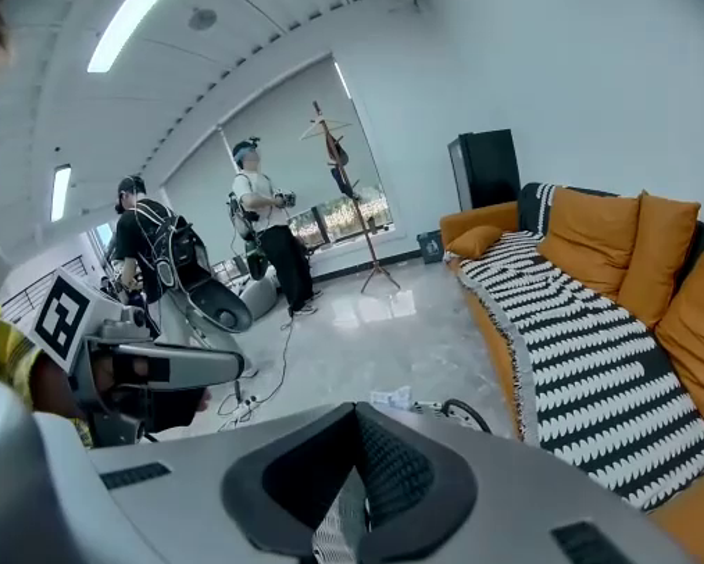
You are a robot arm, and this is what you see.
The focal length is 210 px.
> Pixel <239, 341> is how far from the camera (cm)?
198.4
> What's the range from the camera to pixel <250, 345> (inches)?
71.8
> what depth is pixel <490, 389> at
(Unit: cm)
70.5
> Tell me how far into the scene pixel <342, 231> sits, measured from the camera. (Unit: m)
2.655
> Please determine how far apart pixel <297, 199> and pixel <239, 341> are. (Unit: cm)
180.8
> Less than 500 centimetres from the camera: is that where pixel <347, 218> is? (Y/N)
Y
